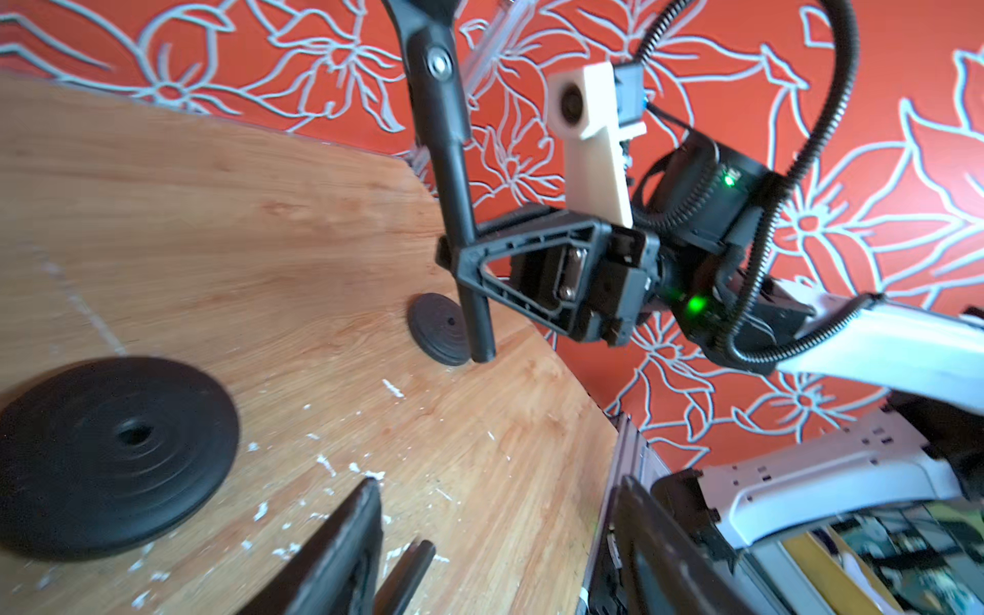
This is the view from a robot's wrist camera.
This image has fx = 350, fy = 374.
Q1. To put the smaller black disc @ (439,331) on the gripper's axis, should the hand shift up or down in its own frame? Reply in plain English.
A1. The gripper should go down.

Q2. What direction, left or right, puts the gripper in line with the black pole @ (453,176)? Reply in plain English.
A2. The answer is left.

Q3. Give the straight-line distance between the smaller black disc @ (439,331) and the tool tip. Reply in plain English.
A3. 37.8 cm, roughly.

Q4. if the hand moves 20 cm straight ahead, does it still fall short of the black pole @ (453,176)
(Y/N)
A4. N

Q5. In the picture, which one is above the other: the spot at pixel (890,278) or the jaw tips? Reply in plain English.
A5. The spot at pixel (890,278) appears above the jaw tips in the picture.

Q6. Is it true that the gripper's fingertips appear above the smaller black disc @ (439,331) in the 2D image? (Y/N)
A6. N.

